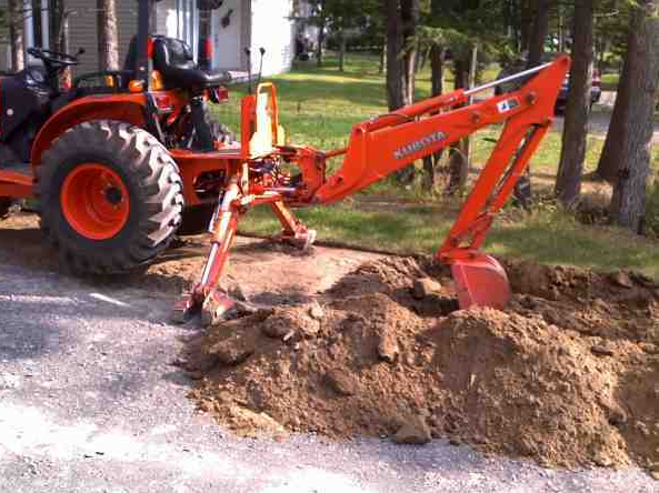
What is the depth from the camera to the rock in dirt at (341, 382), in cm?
454.7
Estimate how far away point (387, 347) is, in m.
4.689
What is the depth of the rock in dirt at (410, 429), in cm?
419.5
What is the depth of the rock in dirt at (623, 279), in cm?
628.9
